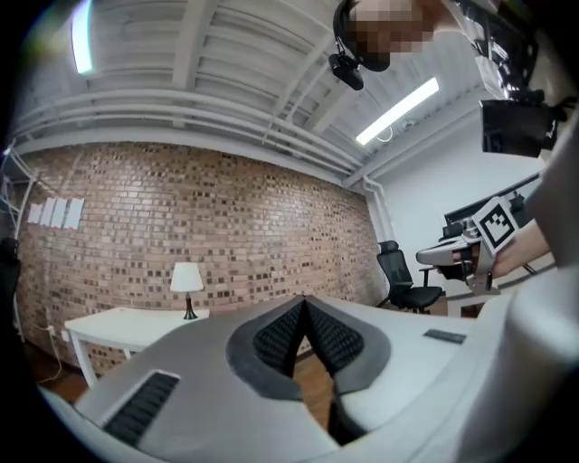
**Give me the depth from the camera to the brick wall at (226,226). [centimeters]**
approx. 115 centimetres

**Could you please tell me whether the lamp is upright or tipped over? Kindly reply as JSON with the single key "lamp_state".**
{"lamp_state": "upright"}

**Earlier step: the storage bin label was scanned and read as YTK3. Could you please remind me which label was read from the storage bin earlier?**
It was YTK3.

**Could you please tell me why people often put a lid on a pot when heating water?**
A lid keeps heat in, so the water boils sooner.

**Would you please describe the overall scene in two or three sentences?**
This is a wide-angle view of a room with a brick wall, a white ceiling with exposed beams and pipes, and bright strip lights. A white table and a lamp with a pale shade are on the left, and a black office chair is on the right. Part of a person is visible at the right, holding a device with a black-and-white square marker.

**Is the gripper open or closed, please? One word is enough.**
Closed

